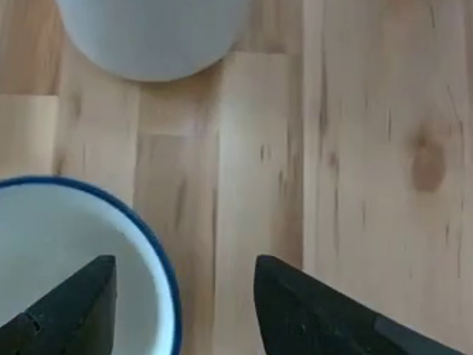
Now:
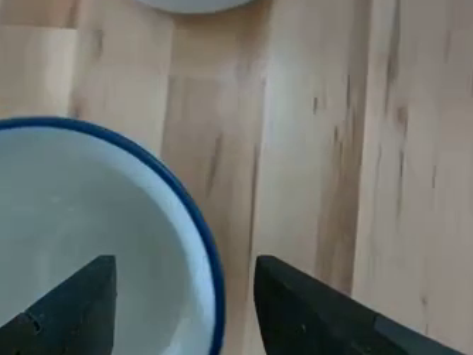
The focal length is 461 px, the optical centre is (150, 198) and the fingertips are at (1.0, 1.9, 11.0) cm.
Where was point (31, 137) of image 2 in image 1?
[31, 193]
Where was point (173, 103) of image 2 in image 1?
[142, 156]
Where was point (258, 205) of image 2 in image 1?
[218, 239]
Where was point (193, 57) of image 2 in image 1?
[157, 117]
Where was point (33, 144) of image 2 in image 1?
[32, 199]
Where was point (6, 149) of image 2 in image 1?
[11, 203]
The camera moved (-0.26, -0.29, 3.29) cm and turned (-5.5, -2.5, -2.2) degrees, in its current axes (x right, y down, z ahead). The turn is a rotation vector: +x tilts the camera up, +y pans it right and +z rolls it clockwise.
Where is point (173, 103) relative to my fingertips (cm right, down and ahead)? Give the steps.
Match in image 1: (142, 156)
Lens distortion: small
With the camera's turn undone = (142, 156) rotated by (5.5, 2.5, 2.2) degrees = (165, 111)
Parallax in x = 165 − 173 = -8 px, too small to triangulate
Estimated depth ≈ 20.6 cm
Right of the camera = (x − centre x) × depth / focal length = (173 − 150) × 20.6 / 461 = 1.0 cm
Down from the camera = (y − centre y) × depth / focal length = (103 − 198) × 20.6 / 461 = -4.2 cm
From the fingertips = (right, down, depth) − fingertips = (1.0, -4.2, 20.6) − (1.0, 1.9, 11.0) = (0.0, -6.1, 9.6) cm
Would the fingertips close on that exact spot? no
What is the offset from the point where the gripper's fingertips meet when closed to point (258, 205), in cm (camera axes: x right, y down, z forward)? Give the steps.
Match in image 1: (218, 239)
Lens distortion: small
With the camera's turn undone = (218, 239) rotated by (5.5, 2.5, 2.2) degrees = (238, 198)
Parallax in x = 238 − 258 = -20 px
Pixels from centre = 238 − 150 = 88 px
Depth = (focal length × move right − pixels from centre × move ahead) / parallax = (461 × (-0.26) − 88 × 3.29) / (-20) = (-119.86 − 289.52) / (-20) = -409.38 / (-20) = 20.5 cm
Right of the camera = (x − centre x) × depth / focal length = (258 − 150) × 20.5 / 461 = 4.8 cm
Down from the camera = (y − centre y) × depth / focal length = (205 − 198) × 20.5 / 461 = 0.3 cm
From the fingertips = (right, down, depth) − fingertips = (4.8, 0.3, 20.5) − (1.0, 1.9, 11.0) = (3.8, -1.6, 9.5) cm
Would the fingertips close on that exact spot? no
